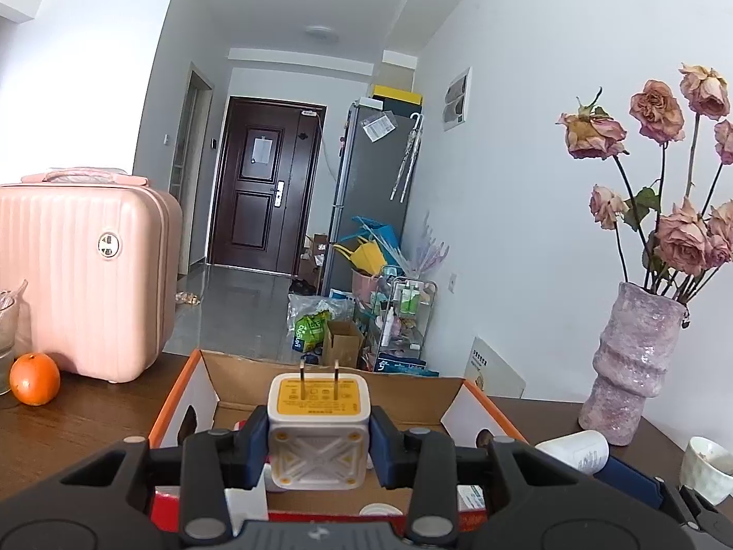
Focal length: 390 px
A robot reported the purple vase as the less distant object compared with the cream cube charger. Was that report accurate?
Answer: no
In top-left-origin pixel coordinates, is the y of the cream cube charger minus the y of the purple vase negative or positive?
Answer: positive
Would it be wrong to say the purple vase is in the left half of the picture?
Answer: yes
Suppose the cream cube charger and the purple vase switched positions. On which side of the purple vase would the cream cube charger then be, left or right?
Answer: right
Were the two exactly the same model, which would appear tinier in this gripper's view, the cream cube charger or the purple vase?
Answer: the purple vase
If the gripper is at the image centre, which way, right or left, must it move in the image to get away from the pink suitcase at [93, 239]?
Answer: right
